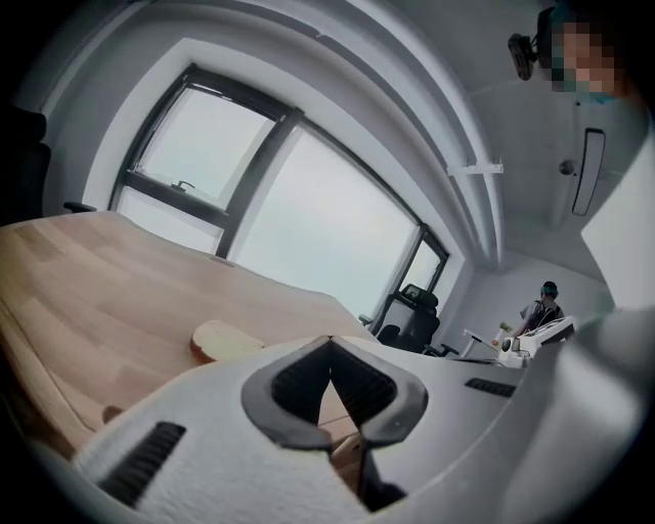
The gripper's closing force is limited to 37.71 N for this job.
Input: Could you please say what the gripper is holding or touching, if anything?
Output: The gripper does not appear to be holding anything.
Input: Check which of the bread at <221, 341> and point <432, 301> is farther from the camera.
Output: point <432, 301>
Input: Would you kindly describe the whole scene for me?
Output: A pale gripper with dark jaws is in the foreground beside a light wooden table, on which lies what looks like a slice of bread. Behind it are large dark-framed windows, black office chairs and white pipes running along the ceiling. One person is in the background by some white equipment, and another, with a blurred-out face, is at the upper right.
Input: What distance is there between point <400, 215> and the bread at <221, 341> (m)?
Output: roughly 1.78 meters
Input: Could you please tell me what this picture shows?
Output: It is a wide-angle view from a gripper over a wooden table in a room with large windows, with what looks like a slice of bread on the table and people nearby.
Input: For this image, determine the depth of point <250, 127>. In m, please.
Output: roughly 0.78 meters
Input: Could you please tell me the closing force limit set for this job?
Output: The closing force limit is 37.71 N.
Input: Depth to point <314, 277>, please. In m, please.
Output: roughly 1.32 meters
